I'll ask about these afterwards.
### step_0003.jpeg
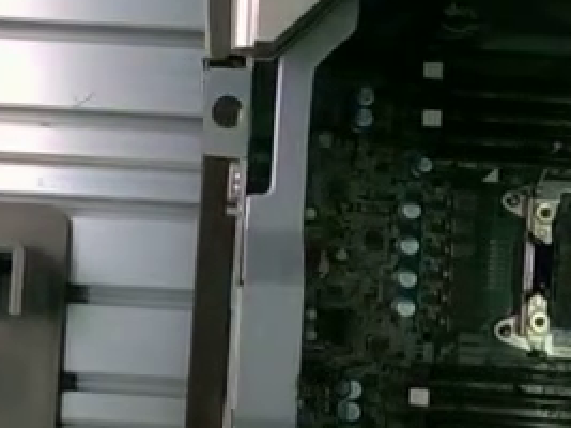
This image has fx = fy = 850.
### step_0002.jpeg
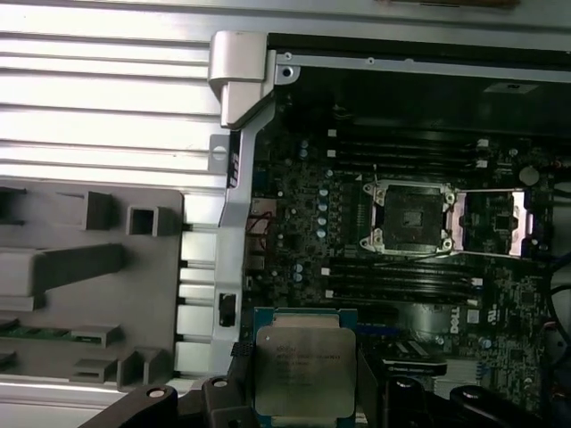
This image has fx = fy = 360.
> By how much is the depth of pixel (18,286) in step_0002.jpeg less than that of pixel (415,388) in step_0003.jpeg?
112 mm
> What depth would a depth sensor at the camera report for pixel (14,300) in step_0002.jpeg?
365 mm
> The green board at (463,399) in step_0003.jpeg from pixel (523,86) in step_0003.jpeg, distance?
136 mm
